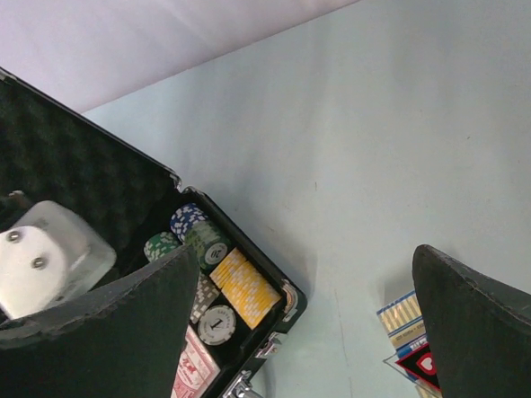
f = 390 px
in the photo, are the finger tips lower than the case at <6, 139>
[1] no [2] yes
[2] yes
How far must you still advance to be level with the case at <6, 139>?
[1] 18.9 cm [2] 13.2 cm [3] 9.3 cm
[1] 18.9 cm
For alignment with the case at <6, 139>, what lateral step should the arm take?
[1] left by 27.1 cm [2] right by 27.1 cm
[1] left by 27.1 cm
